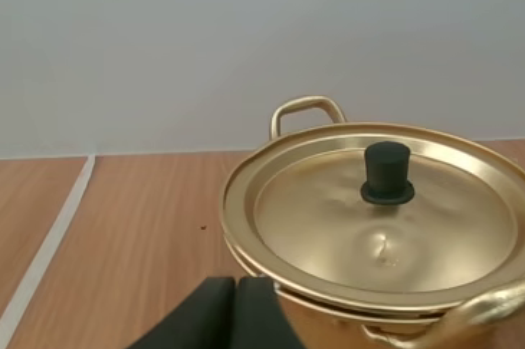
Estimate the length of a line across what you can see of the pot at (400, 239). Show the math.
True span ≈ 18.7 cm
Edge pixels: (291, 101), (487, 348)
Apparent span = sqrt((487 - 291)^2 + (348 - 101)^2) = 315 px
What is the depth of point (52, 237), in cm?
39.2
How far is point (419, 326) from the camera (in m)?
0.222
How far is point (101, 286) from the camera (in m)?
0.346
